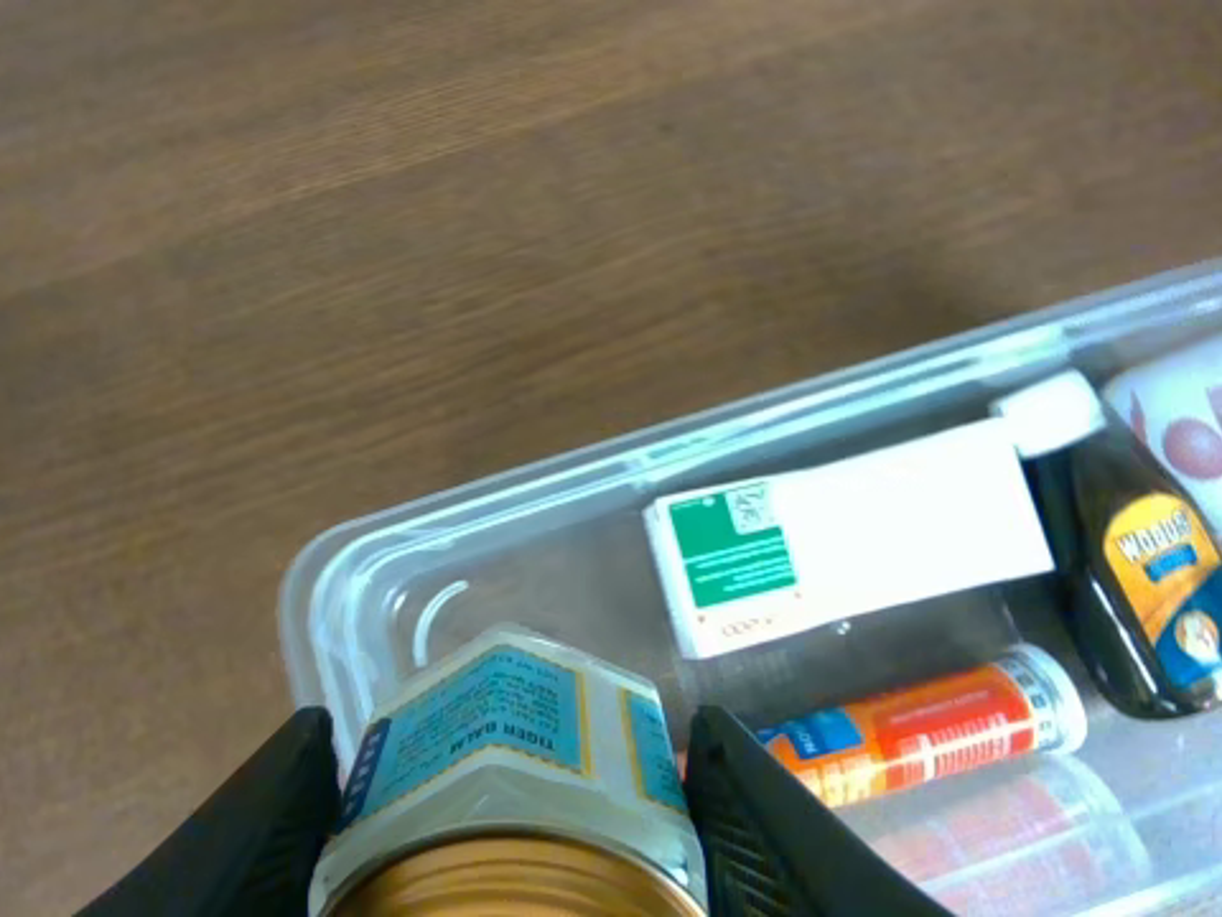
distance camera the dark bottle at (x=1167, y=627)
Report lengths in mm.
254 mm or so.
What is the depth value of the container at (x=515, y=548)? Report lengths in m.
About 0.287 m.
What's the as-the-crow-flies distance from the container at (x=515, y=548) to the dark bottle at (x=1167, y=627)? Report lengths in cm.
Close to 20.7 cm.
